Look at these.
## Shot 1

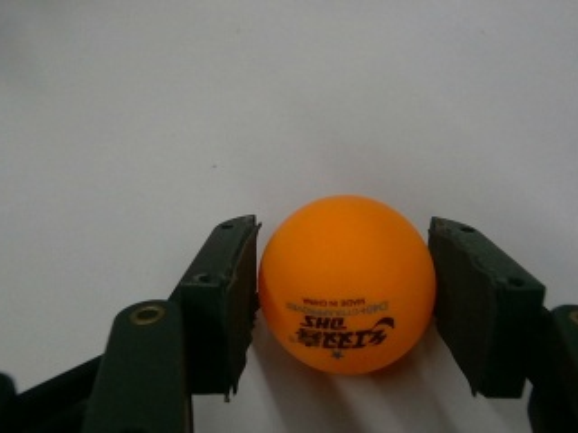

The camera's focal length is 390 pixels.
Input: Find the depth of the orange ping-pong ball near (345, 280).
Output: Approximately 62 mm.
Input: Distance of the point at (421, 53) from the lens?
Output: Approximately 157 mm.
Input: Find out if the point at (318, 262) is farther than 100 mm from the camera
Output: No.
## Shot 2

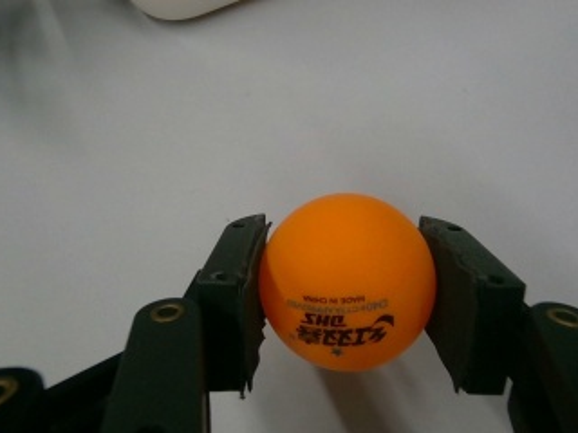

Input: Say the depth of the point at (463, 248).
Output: Approximately 76 mm.
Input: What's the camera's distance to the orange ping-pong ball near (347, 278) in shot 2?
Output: Approximately 61 mm.
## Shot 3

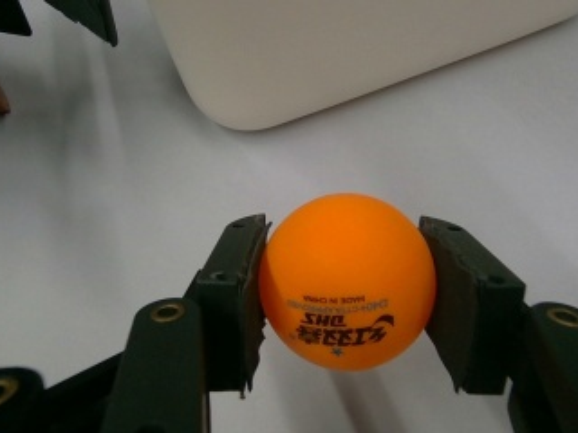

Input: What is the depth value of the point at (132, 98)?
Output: Approximately 231 mm.
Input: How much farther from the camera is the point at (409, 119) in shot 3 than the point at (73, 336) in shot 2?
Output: 59 mm.
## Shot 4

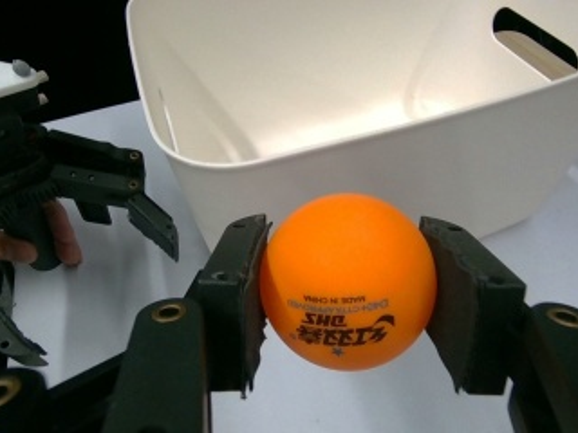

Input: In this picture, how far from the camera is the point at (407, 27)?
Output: Approximately 325 mm.
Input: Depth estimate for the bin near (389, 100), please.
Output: Approximately 370 mm.
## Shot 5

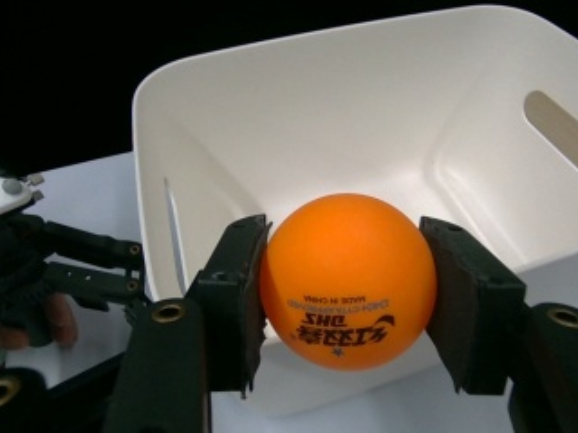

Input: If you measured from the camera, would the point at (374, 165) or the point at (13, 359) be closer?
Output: The point at (13, 359).
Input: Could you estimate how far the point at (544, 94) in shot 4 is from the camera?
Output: Approximately 165 mm.
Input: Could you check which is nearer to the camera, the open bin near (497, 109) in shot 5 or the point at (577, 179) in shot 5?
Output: The point at (577, 179) in shot 5.
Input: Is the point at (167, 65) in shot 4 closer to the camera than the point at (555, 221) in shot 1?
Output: No.
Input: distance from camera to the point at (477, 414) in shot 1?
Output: Approximately 91 mm.
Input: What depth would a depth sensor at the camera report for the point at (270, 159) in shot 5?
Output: Approximately 307 mm.
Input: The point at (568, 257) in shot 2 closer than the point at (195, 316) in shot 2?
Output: No.
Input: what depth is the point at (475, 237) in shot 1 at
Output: Approximately 79 mm.
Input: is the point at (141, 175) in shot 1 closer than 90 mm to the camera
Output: No.
